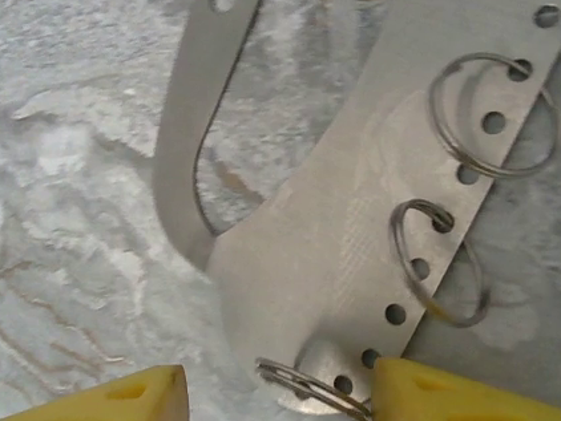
Input: Estimate the distance between the camera and pixel column 75, row 13. Report lengths in inches. Round it.
Output: 6
Input: how far is it pixel column 61, row 405 to pixel column 23, row 12
Report lengths in inches. Round it.
Output: 5
Input: I need to know: is pixel column 380, row 247 nearer the camera than pixel column 23, row 12 is?
Output: Yes.
